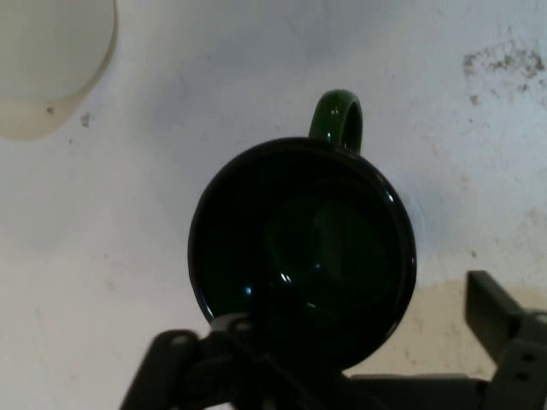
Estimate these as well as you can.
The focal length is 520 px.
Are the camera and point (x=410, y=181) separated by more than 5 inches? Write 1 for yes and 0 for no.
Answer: 1
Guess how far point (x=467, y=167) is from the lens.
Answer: Approximately 24.3 centimeters.
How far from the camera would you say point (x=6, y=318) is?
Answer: It's about 33.9 centimeters away.
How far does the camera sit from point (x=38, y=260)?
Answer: That's 32.9 centimeters.
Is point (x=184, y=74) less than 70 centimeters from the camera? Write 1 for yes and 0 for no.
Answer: 1
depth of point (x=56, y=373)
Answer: 32.7 centimeters, roughly.
